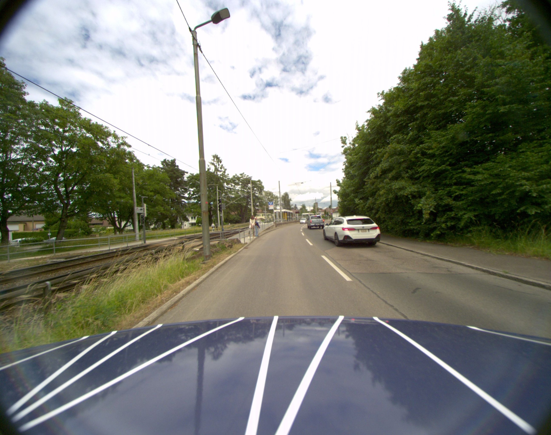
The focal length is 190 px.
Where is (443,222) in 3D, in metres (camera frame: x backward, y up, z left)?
(-8.03, -0.10, -6.94)

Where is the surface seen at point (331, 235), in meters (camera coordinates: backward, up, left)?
(-10.74, -0.90, -3.03)

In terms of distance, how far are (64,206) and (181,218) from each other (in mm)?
23419

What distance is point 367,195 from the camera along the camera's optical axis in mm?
14105

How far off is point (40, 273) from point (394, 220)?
1817cm

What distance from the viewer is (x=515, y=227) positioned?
7381mm

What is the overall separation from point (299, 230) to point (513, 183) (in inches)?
719

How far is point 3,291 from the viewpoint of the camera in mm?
6206

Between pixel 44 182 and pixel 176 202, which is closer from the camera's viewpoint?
pixel 44 182

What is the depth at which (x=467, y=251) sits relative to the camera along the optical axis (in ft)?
23.6

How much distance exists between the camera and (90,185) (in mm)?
18989

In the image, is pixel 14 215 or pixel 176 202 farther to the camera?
pixel 176 202

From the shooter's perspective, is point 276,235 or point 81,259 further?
point 276,235

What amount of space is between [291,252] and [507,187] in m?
7.78

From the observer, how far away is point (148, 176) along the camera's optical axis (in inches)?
1233

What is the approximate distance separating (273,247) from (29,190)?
812 inches

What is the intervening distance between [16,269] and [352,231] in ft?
53.3

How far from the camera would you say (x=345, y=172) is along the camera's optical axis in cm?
1996

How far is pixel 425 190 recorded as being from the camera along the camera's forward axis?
9126 millimetres

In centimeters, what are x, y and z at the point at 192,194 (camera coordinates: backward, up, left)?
(-5025, 654, 2176)

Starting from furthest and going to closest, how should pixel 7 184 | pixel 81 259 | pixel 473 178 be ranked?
1. pixel 7 184
2. pixel 81 259
3. pixel 473 178

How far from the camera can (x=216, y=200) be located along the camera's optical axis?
153ft

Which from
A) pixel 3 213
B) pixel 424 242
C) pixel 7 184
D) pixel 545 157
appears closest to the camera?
pixel 545 157
